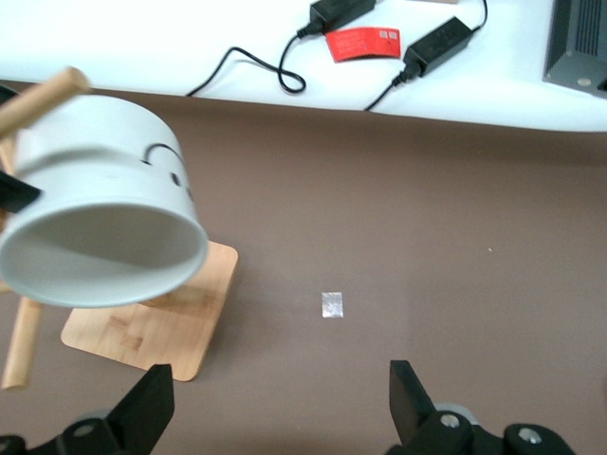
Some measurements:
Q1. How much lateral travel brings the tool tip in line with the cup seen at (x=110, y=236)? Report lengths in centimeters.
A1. Estimate: 11.0cm left.

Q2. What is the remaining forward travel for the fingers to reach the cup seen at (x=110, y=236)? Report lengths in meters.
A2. Roughly 0.064m ahead of the tips.

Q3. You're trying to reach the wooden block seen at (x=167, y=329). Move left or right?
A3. Left.

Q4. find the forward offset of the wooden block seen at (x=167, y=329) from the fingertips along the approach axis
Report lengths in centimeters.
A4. Something like 24.3cm.

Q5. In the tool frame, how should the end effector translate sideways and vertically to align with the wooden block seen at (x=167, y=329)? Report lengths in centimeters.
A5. Move 14.7cm left and 7.0cm down.

